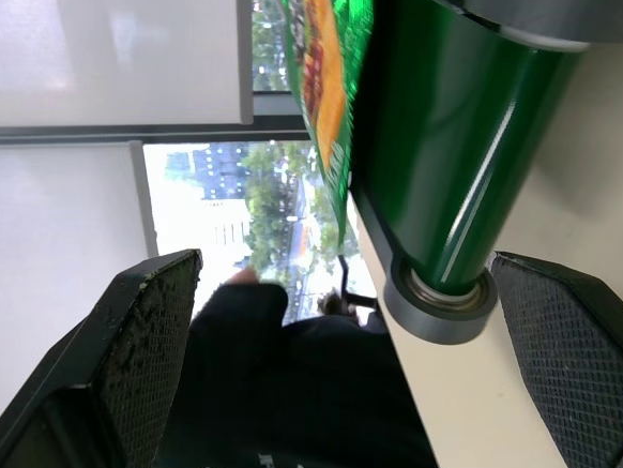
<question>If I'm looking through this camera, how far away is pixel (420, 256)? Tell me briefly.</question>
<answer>Depth: 14.5 cm.</answer>
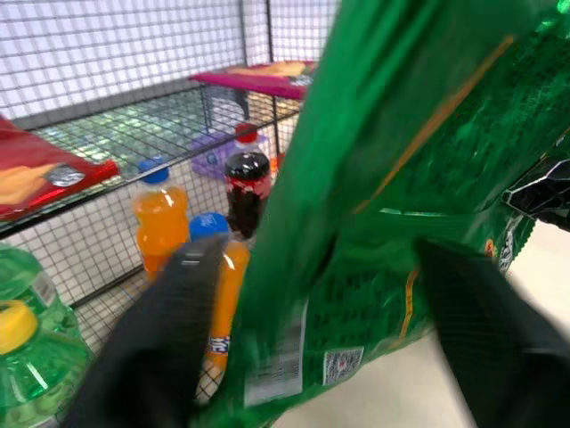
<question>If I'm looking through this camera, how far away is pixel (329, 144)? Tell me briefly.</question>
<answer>Depth: 6.4 cm.</answer>
